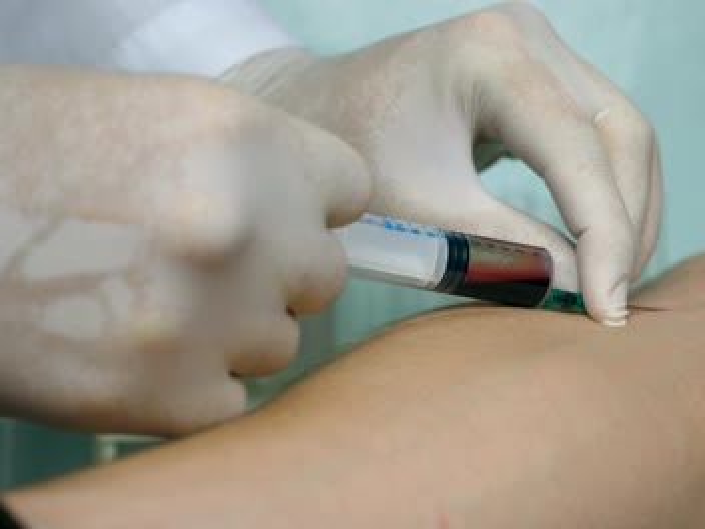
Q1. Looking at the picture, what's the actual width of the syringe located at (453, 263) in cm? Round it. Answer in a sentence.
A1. The estimated width of the syringe located at (453, 263) is 2 cm.

